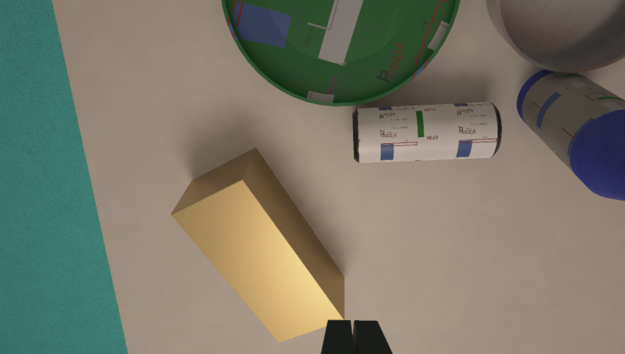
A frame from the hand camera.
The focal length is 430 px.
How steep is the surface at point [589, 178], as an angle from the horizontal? 65°
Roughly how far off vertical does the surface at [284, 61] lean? 68°
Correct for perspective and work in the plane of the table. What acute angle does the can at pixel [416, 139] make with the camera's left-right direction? 4°
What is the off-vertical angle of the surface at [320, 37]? 90°
